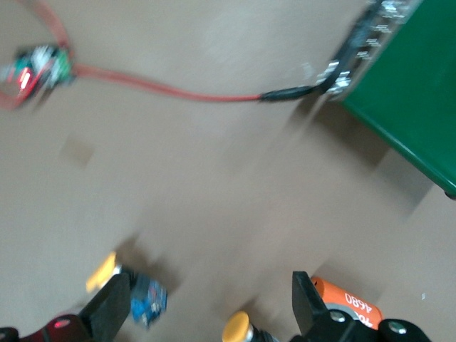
For the orange cylinder, give the up-or-down offset from the gripper's boresight in the wrist image. No need to be exact. Tell me briefly.
I'd say 0.10 m down.
Estimate depth: the orange cylinder. No need to be exact. Tell me briefly.
That's 0.29 m.
Looking at the image, how far left or right of the fingertips is the orange cylinder? No need to be exact. Tell me briefly.
Roughly 0.16 m right.
